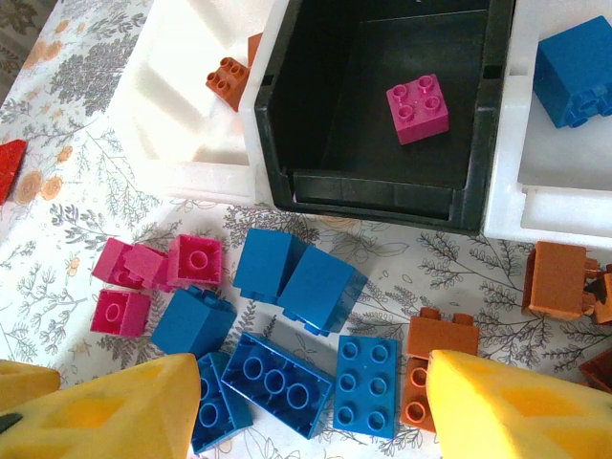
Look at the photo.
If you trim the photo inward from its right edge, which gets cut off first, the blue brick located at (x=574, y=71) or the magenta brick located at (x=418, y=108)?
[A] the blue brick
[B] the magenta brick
A
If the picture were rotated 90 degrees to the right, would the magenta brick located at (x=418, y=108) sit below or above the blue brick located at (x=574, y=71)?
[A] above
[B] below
A
